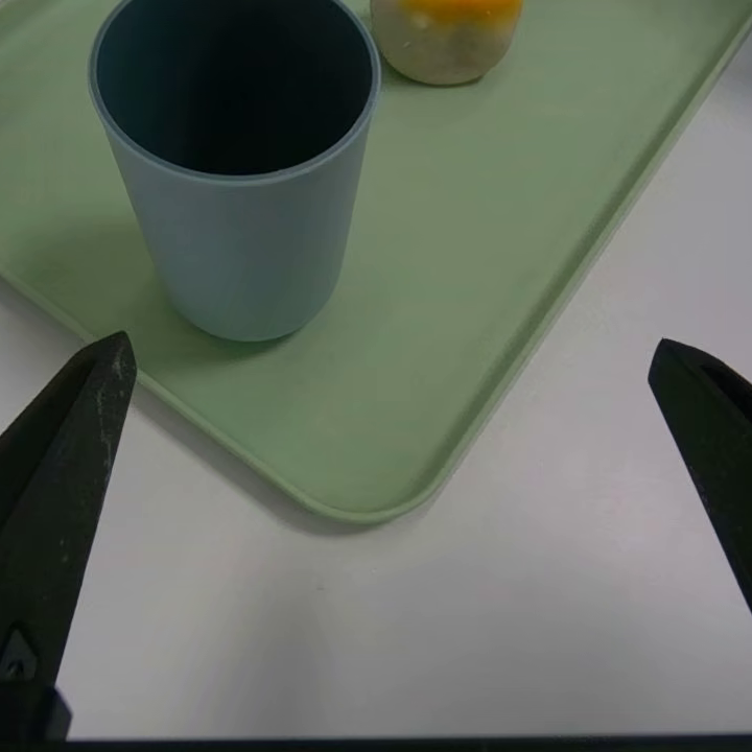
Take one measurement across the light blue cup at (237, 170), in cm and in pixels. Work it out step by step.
Real size ≈ 6.1 cm
Edges: (120, 170), (359, 170)
Apparent size = 359 - 120 = 239 px
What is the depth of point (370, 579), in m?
0.227
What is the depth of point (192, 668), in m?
0.213
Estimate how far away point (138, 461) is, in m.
0.236
